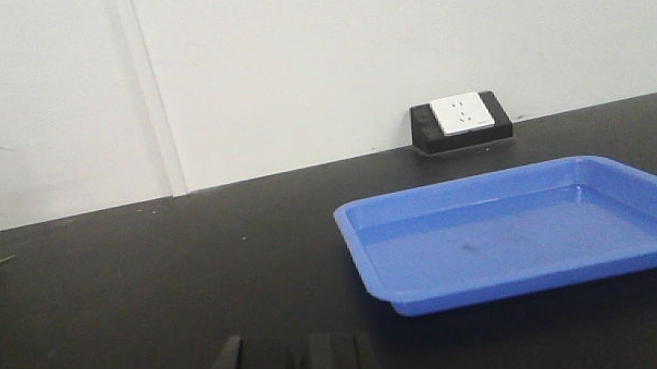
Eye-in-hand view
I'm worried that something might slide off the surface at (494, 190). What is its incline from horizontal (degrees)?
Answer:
71
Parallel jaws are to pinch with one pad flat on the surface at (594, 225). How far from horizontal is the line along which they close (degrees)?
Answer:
89
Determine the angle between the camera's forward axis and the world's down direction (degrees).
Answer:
73
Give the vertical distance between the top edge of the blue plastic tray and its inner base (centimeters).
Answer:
3.1
